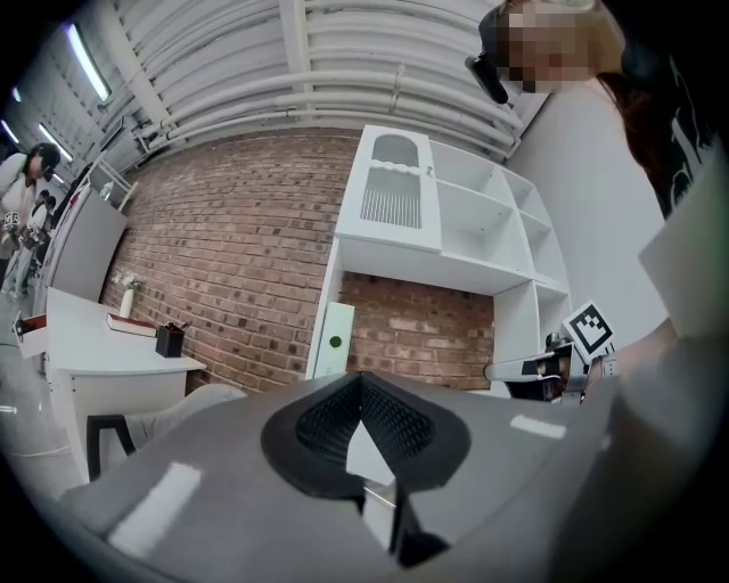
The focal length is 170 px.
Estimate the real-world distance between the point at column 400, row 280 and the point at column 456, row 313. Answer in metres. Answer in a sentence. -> The actual distance between the point at column 400, row 280 and the point at column 456, row 313 is close to 0.312 m.
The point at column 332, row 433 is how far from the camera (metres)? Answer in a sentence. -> From where the picture was taken, the point at column 332, row 433 is about 0.076 m away.
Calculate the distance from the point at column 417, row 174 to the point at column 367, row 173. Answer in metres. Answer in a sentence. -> The distance of the point at column 417, row 174 from the point at column 367, row 173 is about 0.184 m.
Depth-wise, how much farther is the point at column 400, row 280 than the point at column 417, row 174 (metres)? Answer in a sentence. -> Behind the point at column 417, row 174, at a greater camera distance, sits the point at column 400, row 280, by 0.239 m.
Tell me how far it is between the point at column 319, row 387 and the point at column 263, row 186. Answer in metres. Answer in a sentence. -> Going straight from the point at column 319, row 387 to the point at column 263, row 186 covers 1.238 m.
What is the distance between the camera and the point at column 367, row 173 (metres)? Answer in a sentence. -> The camera sees the point at column 367, row 173 at a depth of 0.523 m.
